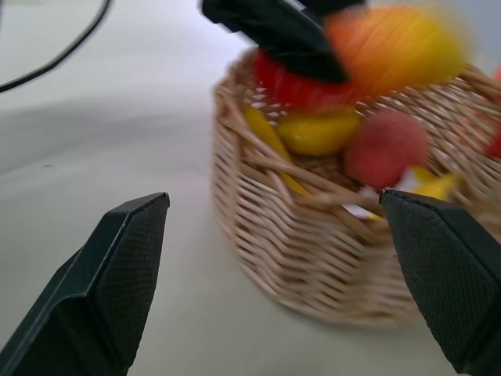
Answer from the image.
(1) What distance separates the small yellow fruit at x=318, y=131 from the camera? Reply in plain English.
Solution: Measured from the camera, the small yellow fruit at x=318, y=131 is 25 cm away.
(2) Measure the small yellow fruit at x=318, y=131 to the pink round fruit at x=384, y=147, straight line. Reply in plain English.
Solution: Between the small yellow fruit at x=318, y=131 and the pink round fruit at x=384, y=147, the distance is 5 cm.
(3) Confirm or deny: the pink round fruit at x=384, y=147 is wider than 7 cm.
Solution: No.
